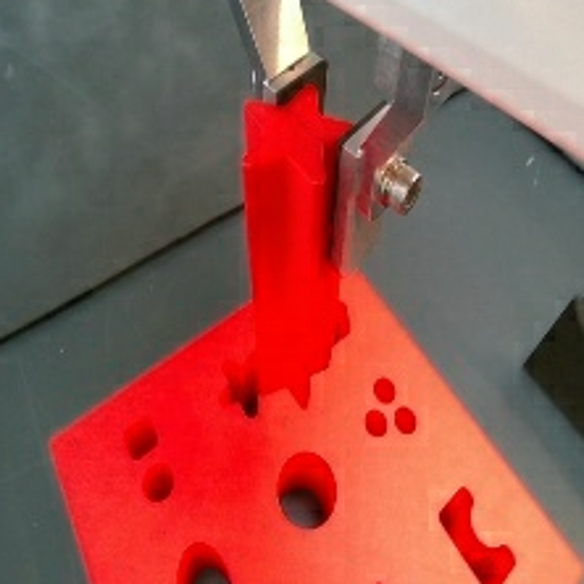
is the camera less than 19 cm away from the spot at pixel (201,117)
no
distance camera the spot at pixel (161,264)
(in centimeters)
Seen from the camera, the spot at pixel (161,264) lies at a depth of 38.6 cm.
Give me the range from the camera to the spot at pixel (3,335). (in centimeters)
From the viewpoint of this photo, the spot at pixel (3,335) is 33.2 cm away.
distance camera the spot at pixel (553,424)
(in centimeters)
From where the picture was taken, the spot at pixel (553,424) is about 33.3 cm away.
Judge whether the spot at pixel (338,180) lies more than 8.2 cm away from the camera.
yes
